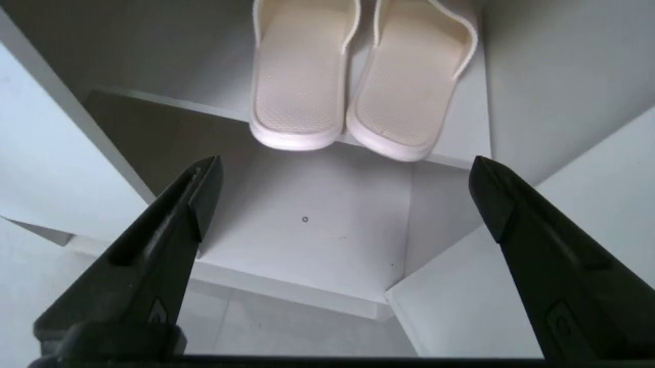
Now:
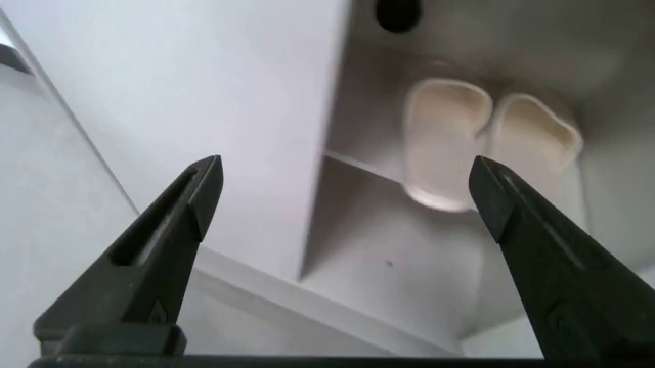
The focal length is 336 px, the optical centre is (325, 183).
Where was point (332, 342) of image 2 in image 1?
[260, 313]
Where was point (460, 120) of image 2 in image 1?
[326, 29]
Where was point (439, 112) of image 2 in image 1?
[298, 23]
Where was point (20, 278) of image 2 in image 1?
out of view
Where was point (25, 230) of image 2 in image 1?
out of view
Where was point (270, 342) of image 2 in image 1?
[193, 323]
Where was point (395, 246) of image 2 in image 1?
[309, 200]
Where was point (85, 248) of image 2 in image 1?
out of view
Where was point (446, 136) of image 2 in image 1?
[312, 54]
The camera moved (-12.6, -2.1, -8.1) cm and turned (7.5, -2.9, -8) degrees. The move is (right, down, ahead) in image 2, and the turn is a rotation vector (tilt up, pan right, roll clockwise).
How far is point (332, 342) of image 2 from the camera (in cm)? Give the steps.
Match in image 1: (260, 313)
Lens distortion: small
With the camera's turn undone = (260, 313) rotated by (-7.5, 2.9, 8) degrees = (253, 355)
Parallax in x = 253 - 332 = -79 px
Pixels from centre = 253 - 325 = -72 px
Depth = (focal length × move right - pixels from centre × move ahead) / parallax = (336 × (-12.6) - (-72) × (-8.1)) / (-79) = (-4233.6 - 583.2) / (-79) = -4816.8 / (-79) = 61.0 cm
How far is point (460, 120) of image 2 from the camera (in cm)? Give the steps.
Match in image 1: (326, 29)
Lens distortion: small
With the camera's turn undone = (326, 29) rotated by (-7.5, 2.9, 8) degrees = (360, 82)
Parallax in x = 360 - 460 = -100 px
Pixels from centre = 360 - 325 = 35 px
Depth = (focal length × move right - pixels from centre × move ahead) / parallax = (336 × (-12.6) - 35 × (-8.1)) / (-100) = (-4233.6 - (-283.5)) / (-100) = -3950.1 / (-100) = 39.5 cm
